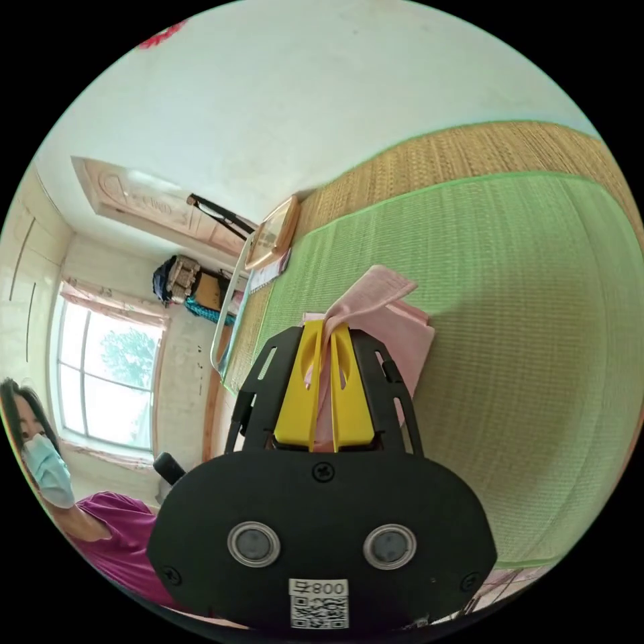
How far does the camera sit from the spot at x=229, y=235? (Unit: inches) around 70.6 inches
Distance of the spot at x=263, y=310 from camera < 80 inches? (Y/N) Y
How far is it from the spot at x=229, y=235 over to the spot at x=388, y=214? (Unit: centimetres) around 191.4 centimetres
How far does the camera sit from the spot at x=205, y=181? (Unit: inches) around 35.2 inches
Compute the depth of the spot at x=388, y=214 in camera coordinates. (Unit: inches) around 20.4 inches
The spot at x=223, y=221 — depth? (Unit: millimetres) around 1323 millimetres
